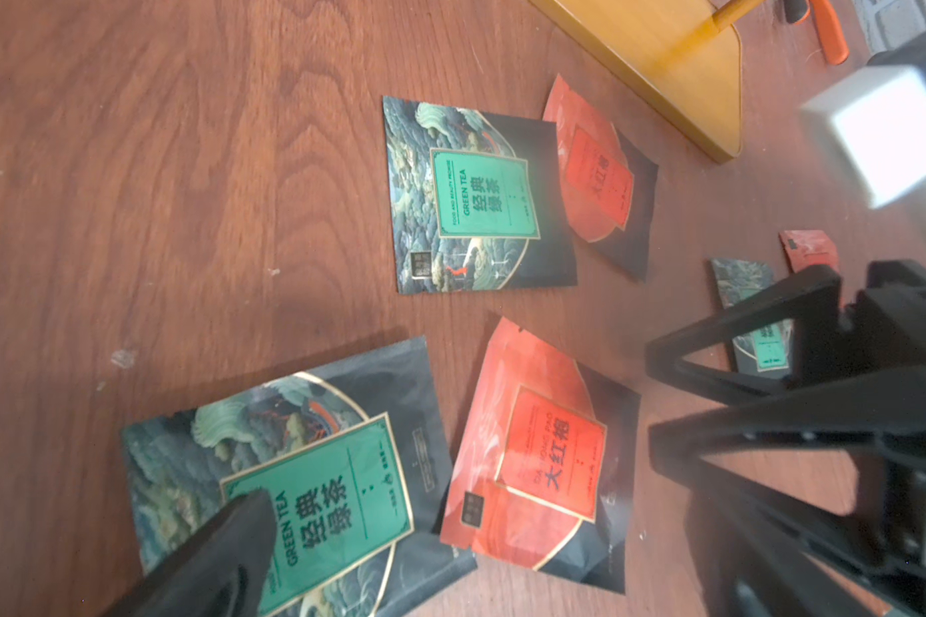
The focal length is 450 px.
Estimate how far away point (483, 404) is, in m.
0.179
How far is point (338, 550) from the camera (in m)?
0.139
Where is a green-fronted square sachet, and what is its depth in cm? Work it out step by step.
Pixel: (336, 486)
Edge pixels: (297, 452), (346, 571)
Apparent size = √((346 - 297)² + (571 - 452)²) = 129 px
Real size ≈ 3.8 cm
Depth = focal length · real size / apparent size = 450 · 3.8 / 129 = 13.3 cm
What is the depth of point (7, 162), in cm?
12.5
